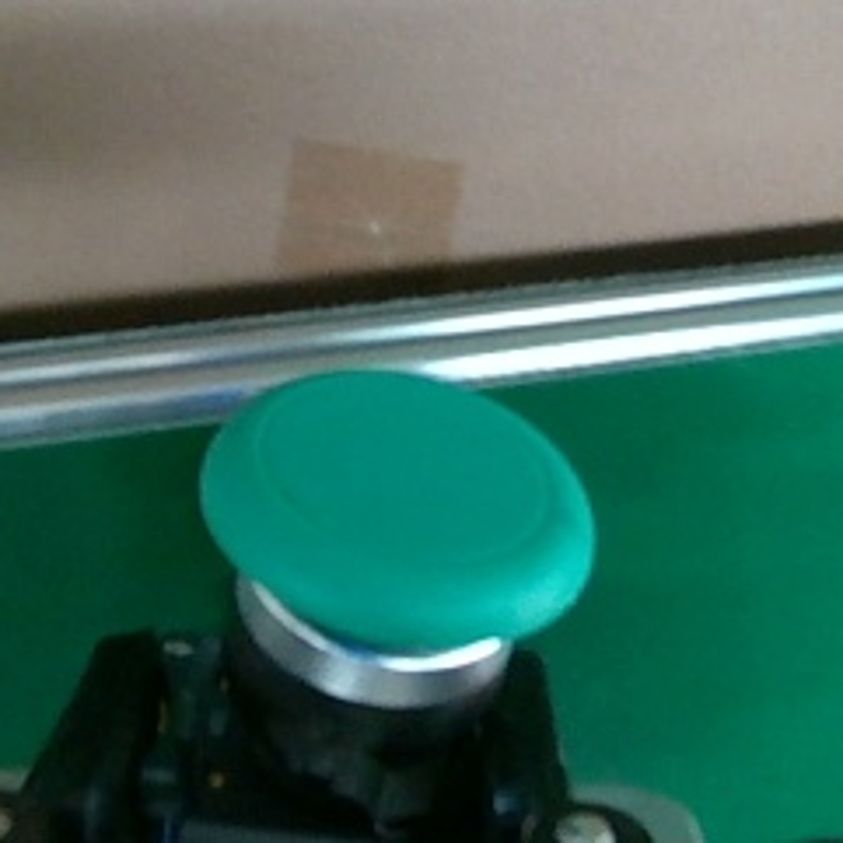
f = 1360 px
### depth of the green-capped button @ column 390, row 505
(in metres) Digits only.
0.133

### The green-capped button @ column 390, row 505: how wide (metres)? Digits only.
0.038

